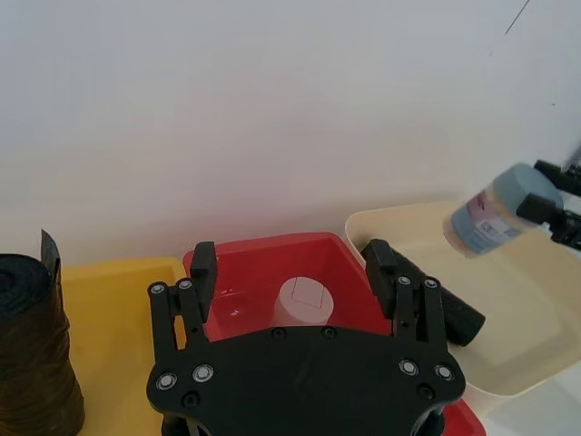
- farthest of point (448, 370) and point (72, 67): point (72, 67)
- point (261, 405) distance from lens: 9.7 cm
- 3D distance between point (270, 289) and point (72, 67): 28.9 cm
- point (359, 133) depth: 41.3 cm
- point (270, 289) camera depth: 42.2 cm
